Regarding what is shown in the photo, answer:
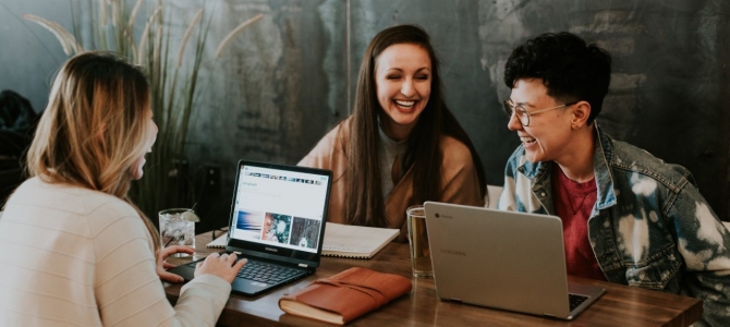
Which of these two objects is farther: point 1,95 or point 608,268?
point 1,95

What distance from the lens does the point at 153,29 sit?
12.5 ft

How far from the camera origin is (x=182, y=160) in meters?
4.02

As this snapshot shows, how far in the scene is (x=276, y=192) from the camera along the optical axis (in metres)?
2.10

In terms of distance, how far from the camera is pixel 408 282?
1.80m

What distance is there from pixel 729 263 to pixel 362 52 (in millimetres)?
1965

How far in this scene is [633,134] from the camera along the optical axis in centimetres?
282

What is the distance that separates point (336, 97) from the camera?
3.66 meters

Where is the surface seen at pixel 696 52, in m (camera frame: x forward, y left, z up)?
(2.66, -1.08, 0.36)

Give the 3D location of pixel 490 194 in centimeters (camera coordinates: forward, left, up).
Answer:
(303, -46, -11)

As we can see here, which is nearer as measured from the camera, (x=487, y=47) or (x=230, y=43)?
(x=487, y=47)

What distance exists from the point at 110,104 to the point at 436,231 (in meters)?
0.71

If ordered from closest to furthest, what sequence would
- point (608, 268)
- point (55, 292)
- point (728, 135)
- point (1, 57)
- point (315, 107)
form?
point (55, 292), point (608, 268), point (728, 135), point (315, 107), point (1, 57)

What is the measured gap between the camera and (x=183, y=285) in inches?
74.5

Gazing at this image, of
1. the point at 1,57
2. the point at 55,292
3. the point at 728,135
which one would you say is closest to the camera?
the point at 55,292

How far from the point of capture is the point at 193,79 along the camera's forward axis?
3.67 m

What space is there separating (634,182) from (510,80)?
43 cm

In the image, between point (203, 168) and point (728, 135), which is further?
point (203, 168)

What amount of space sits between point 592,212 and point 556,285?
0.49 m

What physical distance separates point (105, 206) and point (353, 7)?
2.18 metres

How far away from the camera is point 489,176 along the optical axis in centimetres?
321

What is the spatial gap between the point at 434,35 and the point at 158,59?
3.97 ft

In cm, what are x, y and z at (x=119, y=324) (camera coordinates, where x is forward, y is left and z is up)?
(150, 45, -30)
